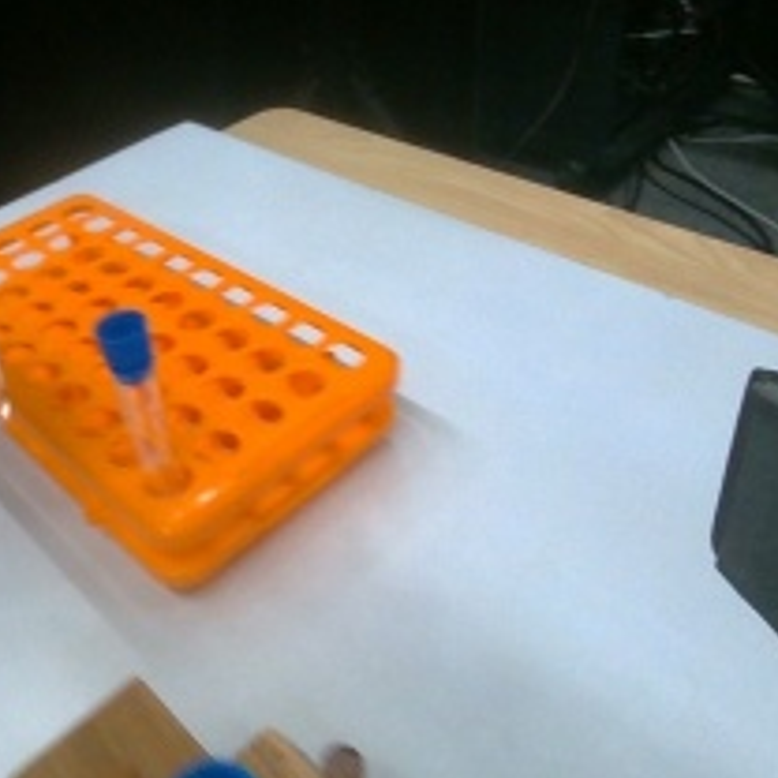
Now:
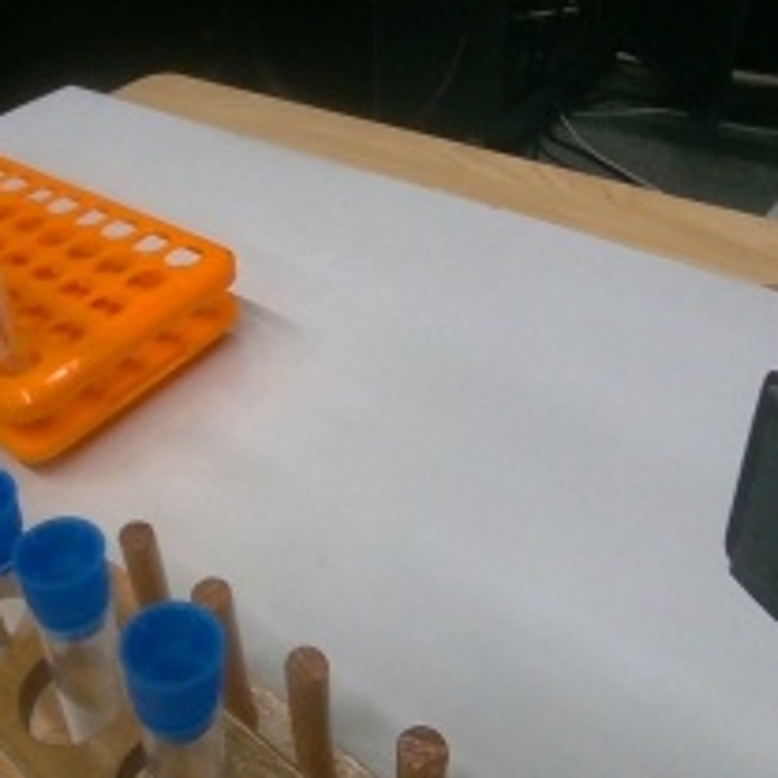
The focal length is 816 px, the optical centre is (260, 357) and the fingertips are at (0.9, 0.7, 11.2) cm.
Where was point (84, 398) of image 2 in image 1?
[237, 519]
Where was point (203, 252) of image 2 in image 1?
[366, 352]
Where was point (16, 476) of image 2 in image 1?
[160, 603]
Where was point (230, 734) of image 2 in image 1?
out of view
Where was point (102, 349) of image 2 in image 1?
[262, 466]
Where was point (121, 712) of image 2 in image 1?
out of view
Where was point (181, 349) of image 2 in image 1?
[335, 458]
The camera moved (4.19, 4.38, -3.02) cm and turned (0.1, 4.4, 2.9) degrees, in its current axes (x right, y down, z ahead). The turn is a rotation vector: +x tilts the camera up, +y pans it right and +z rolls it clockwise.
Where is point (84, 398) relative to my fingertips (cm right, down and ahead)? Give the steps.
Match in image 1: (237, 519)
Lens distortion: small
With the camera's turn undone = (237, 519) rotated by (-0.1, -4.4, -2.9) degrees = (182, 524)
Disparity in y = 524 - 398 = 126 px
Pixels from centre = 524 - 357 = 167 px
Depth = (focal length * move down - pixels from centre * move ahead) / disparity = (816 * 4.38 - 167 * (-3.02)) / 126 = (3574.08 - (-504.34)) / 126 = 4078.42 / 126 = 32.4 cm
Right of the camera = (x - centre x) * depth / focal length = (84 - 260) * 32.4 / 816 = -7.0 cm
Down from the camera = (y - centre y) * depth / focal length = (398 - 357) * 32.4 / 816 = 1.6 cm
From the fingertips = (right, down, depth) - fingertips = (-7.0, 1.6, 32.4) - (0.9, 0.7, 11.2) = (-7.9, 0.9, 21.2) cm
Would closing now pinch that exact spot? no
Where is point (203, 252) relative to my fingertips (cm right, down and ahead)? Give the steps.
Match in image 1: (366, 352)
Lens distortion: small
With the camera's turn undone = (366, 352) rotated by (-0.1, -4.4, -2.9) degrees = (302, 350)
Disparity in x = 302 - 203 = 99 px
Pixels from centre = 302 - 260 = 42 px
Depth = (focal length * move right - pixels from centre * move ahead) / disparity = (816 * 4.19 - 42 * (-3.02)) / 99 = (3419.04 - (-126.84)) / 99 = 3545.88 / 99 = 35.8 cm
Right of the camera = (x - centre x) * depth / focal length = (203 - 260) * 35.8 / 816 = -2.5 cm
Down from the camera = (y - centre y) * depth / focal length = (252 - 357) * 35.8 / 816 = -4.6 cm
From the fingertips = (right, down, depth) - fingertips = (-2.5, -4.6, 35.8) - (0.9, 0.7, 11.2) = (-3.4, -5.3, 24.6) cm
Would closing now pinch that exact spot? no
